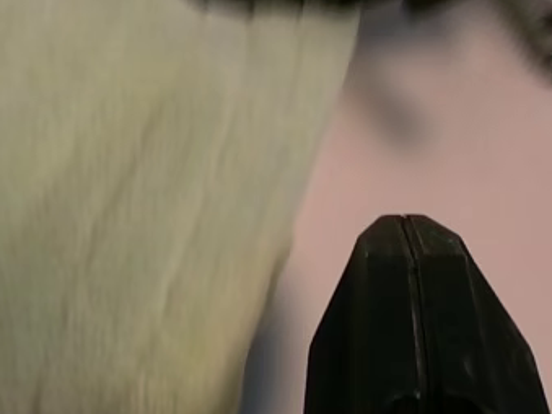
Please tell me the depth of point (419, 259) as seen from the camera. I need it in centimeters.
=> approx. 10 cm
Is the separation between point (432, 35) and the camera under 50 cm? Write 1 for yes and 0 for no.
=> 1
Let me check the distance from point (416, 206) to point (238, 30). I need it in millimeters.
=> approx. 76 mm
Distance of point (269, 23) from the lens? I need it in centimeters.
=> approx. 19 cm
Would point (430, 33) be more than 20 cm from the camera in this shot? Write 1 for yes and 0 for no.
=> 1
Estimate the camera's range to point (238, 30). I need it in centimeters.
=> approx. 18 cm
